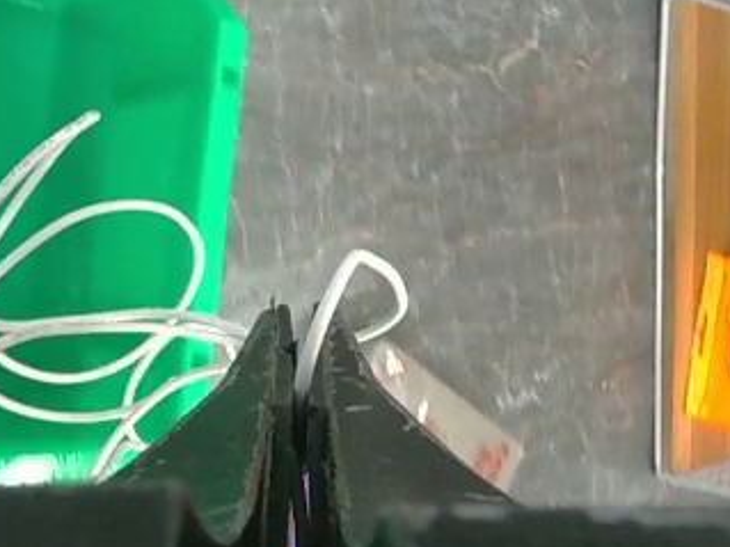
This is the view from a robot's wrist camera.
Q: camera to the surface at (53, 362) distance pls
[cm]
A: 29.5 cm
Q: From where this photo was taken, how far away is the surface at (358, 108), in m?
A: 0.406 m
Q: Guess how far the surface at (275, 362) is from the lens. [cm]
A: 11.8 cm
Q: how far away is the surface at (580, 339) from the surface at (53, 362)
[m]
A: 0.314 m
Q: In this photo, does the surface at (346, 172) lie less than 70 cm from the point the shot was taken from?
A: Yes
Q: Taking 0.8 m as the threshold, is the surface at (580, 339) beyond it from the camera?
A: No
